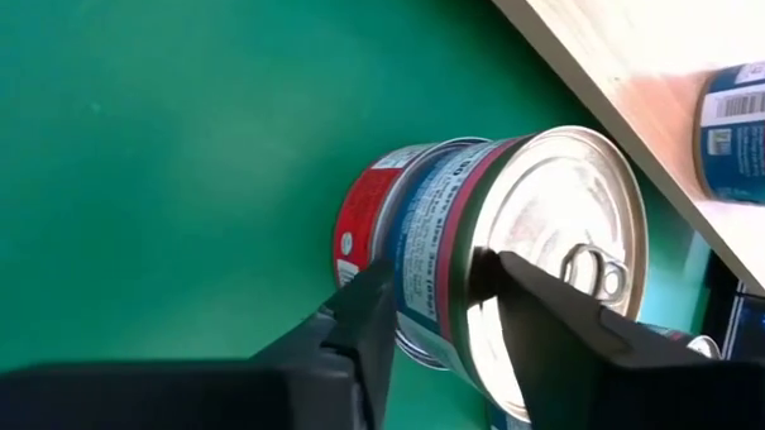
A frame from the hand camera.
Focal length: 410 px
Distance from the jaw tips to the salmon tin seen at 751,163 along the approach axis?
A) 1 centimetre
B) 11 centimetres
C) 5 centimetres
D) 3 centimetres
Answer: B
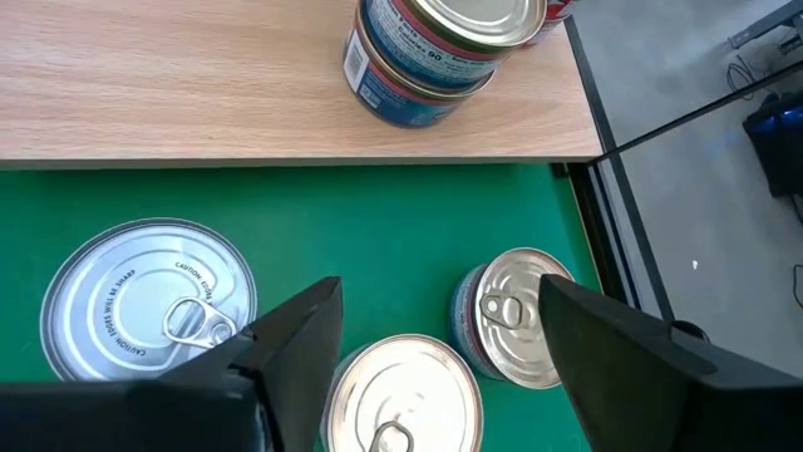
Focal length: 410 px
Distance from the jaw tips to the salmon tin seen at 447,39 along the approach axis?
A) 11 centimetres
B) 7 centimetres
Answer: A
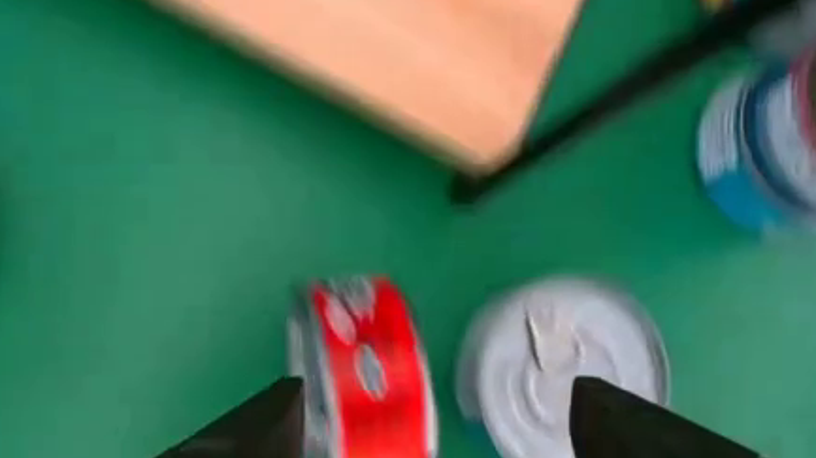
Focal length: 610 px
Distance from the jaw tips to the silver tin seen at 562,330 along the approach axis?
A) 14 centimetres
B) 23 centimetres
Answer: A
